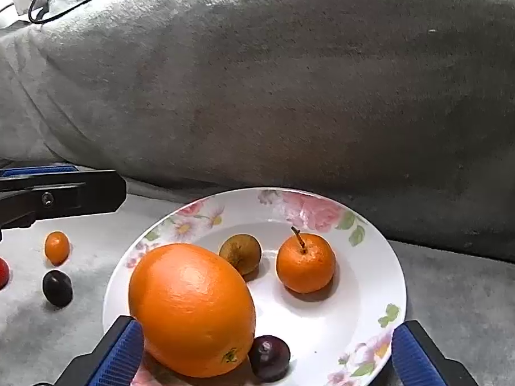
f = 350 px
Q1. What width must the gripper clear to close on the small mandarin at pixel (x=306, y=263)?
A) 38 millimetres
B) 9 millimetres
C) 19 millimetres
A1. A) 38 millimetres

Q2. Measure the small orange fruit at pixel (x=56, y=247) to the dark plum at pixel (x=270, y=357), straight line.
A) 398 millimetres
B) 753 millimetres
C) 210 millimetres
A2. C) 210 millimetres

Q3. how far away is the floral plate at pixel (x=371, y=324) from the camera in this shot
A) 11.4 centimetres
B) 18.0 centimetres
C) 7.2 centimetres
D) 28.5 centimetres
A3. B) 18.0 centimetres

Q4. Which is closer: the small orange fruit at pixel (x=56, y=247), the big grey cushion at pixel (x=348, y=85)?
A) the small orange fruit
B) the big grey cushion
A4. B) the big grey cushion

